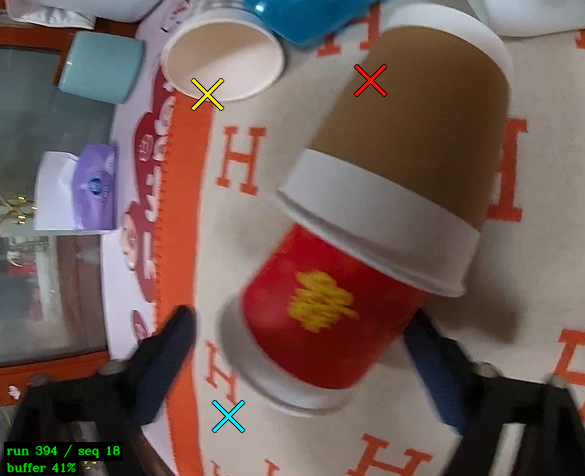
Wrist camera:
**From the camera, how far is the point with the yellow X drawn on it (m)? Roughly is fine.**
Its depth is about 0.17 metres.

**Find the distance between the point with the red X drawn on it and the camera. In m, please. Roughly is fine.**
About 0.07 metres from the camera.

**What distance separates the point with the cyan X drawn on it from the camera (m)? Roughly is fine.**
Estimated at 0.22 metres.

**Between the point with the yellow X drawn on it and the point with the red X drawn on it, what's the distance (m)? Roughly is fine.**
Close to 0.14 metres.

